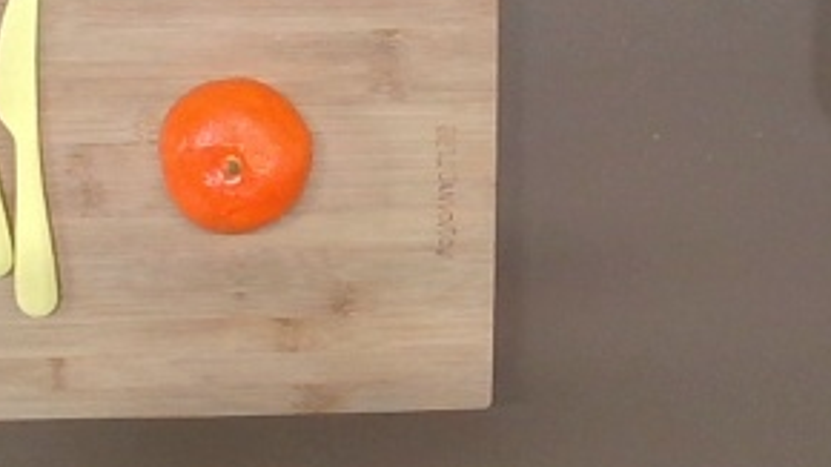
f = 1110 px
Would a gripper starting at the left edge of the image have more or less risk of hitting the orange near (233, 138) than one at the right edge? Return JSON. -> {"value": "more"}
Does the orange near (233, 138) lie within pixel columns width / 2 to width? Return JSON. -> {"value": "no"}
